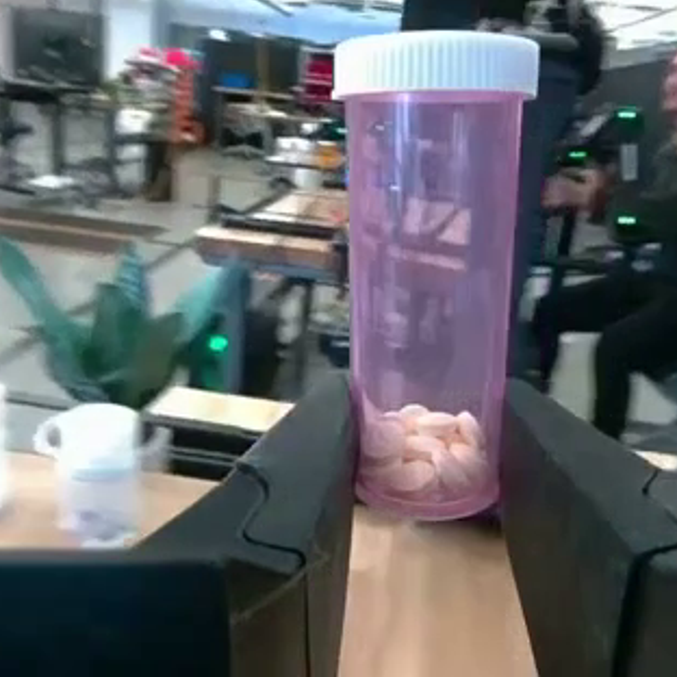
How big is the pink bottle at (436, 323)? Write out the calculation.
Physical size ~ 6.4 cm
Edge pixels: (436, 33), (436, 519)
Apparent size = 519 - 33 = 486 px
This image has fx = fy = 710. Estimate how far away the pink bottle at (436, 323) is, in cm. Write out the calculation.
Depth = focal length * physical size / apparent size = 710 * 6.4 / 486 = 9.3 cm
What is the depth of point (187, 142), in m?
5.73
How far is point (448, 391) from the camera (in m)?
0.10
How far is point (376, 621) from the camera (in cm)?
49.4
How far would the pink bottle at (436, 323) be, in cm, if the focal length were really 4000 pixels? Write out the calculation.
Depth = focal length * physical size / apparent size = 4000 * 6.4 / 486 = 52.7 cm
